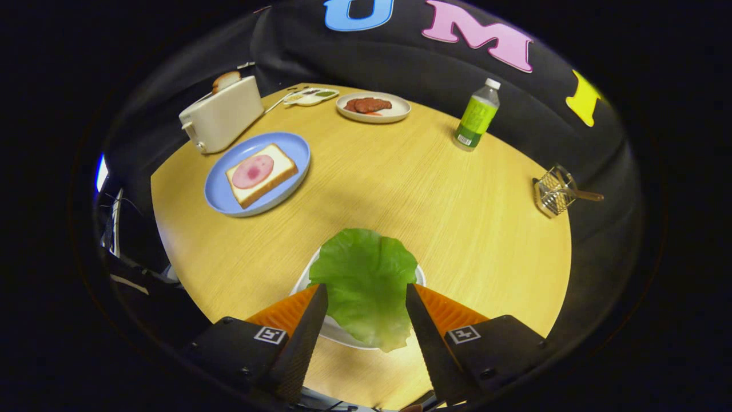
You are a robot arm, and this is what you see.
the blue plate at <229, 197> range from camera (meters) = 0.243
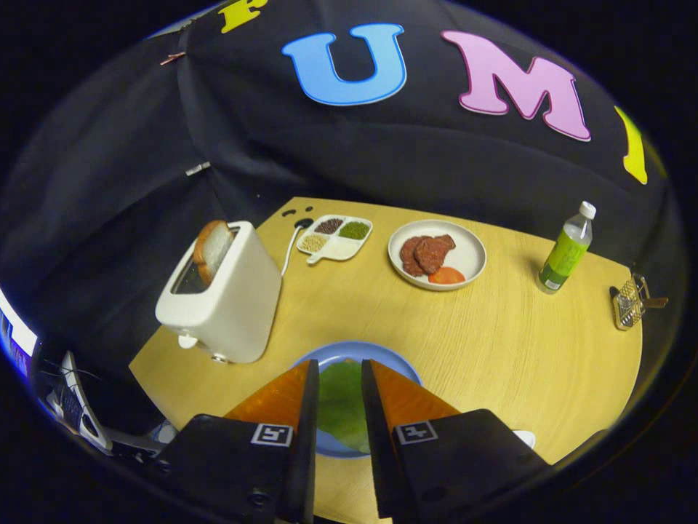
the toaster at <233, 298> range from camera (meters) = 0.285
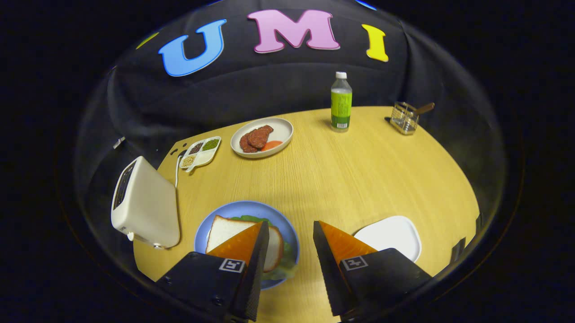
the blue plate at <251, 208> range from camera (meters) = 0.257
